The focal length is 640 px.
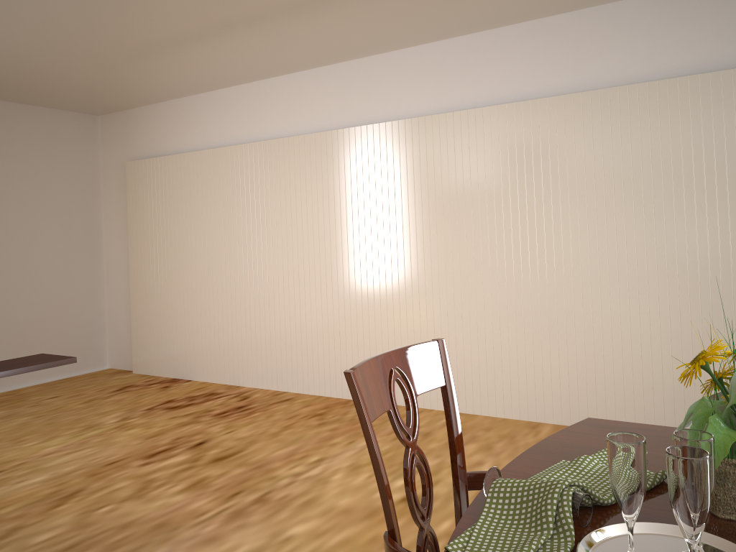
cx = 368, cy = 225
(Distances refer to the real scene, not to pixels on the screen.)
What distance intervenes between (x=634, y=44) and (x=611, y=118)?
440 mm

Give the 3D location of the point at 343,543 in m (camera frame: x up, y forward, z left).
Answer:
(-1.21, 2.41, 0.09)

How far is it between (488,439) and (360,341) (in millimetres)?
1260

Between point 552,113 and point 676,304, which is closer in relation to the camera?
point 676,304

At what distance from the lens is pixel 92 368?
6.01 meters

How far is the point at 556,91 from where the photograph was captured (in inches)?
151

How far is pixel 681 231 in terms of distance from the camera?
11.2 feet

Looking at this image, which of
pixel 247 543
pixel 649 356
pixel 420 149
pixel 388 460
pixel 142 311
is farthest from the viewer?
pixel 142 311

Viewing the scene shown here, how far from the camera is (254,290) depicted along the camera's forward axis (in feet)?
16.6

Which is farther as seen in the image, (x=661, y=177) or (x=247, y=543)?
(x=661, y=177)

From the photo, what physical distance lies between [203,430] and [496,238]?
2.18 meters

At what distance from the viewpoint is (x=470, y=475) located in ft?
4.01

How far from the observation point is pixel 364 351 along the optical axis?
14.7 feet

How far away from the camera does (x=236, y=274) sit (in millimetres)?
5148

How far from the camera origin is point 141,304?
577cm

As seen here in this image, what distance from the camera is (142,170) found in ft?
18.9

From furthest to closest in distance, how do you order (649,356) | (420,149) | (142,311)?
(142,311), (420,149), (649,356)

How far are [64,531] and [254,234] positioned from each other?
272 cm

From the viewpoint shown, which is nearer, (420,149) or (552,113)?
(552,113)

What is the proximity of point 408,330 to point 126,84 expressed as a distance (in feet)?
9.70

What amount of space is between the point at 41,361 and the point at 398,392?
108 inches

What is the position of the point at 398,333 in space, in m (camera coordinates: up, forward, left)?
(-0.74, 4.35, -0.21)

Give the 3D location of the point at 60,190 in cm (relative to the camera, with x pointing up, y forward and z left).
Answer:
(32, 583, 282)
